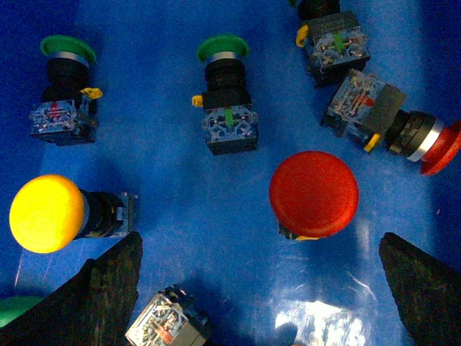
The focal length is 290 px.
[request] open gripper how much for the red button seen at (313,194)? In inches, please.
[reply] 1.4in.
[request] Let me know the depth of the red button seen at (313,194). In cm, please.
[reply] 11.6cm.
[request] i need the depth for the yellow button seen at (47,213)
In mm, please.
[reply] 130mm.
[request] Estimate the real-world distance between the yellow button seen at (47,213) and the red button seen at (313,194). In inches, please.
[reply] 4.7in.
